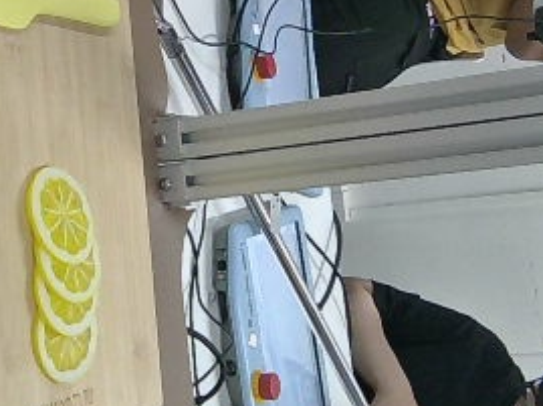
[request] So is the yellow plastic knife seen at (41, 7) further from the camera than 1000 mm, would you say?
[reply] no
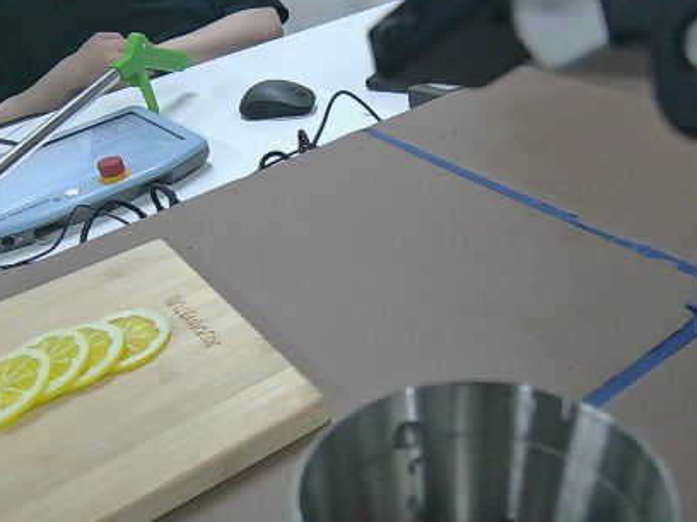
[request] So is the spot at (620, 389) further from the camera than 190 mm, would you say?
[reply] yes
